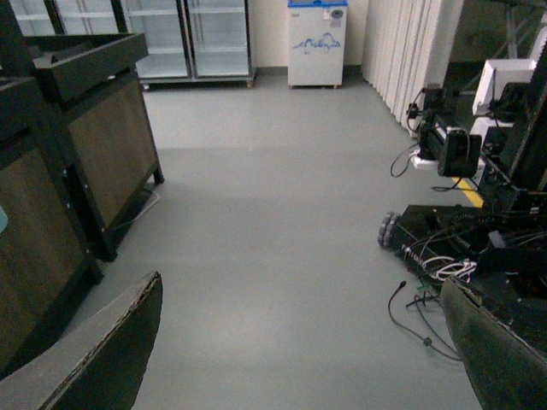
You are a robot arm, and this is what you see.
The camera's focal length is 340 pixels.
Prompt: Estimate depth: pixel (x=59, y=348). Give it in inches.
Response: That's 2.7 inches.

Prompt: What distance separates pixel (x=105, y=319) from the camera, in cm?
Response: Estimated at 7.6 centimeters.

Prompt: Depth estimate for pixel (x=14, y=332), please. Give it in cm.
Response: Roughly 87.1 centimeters from the viewpoint.

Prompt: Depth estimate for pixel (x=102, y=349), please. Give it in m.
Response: Looks like 0.070 meters.

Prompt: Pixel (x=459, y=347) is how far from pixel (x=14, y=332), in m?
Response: 1.098 meters

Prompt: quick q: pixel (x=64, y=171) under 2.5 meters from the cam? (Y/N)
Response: Y.

